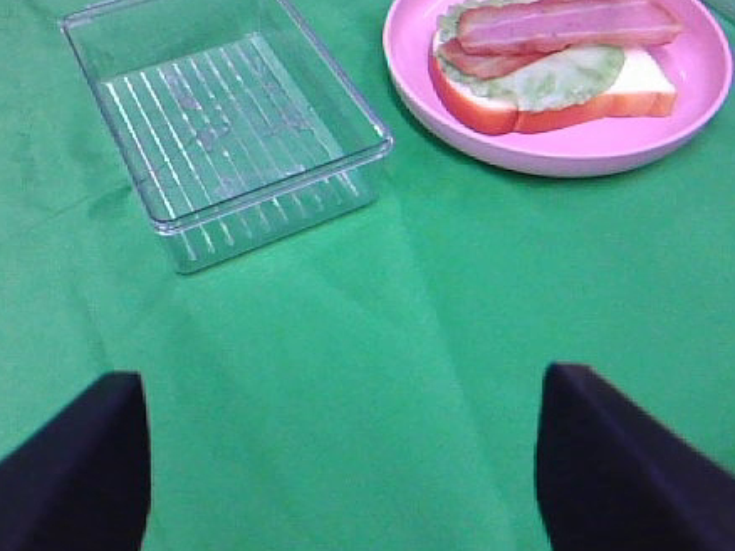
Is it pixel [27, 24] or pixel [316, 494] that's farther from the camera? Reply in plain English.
That would be pixel [27, 24].
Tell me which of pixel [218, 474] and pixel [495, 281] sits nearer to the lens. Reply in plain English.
That's pixel [218, 474].
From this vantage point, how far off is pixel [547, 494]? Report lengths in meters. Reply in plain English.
Around 0.120 metres.
